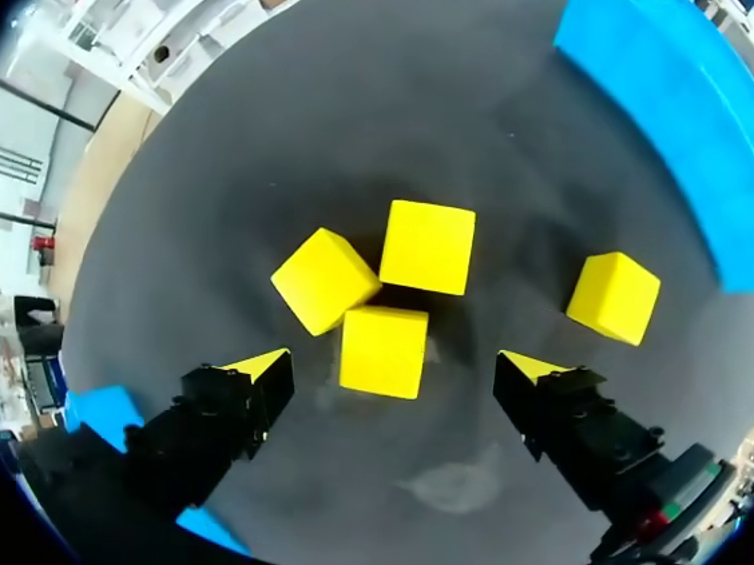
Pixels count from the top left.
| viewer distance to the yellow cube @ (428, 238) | 9.9 centimeters |
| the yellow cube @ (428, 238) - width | 3.0 centimeters |
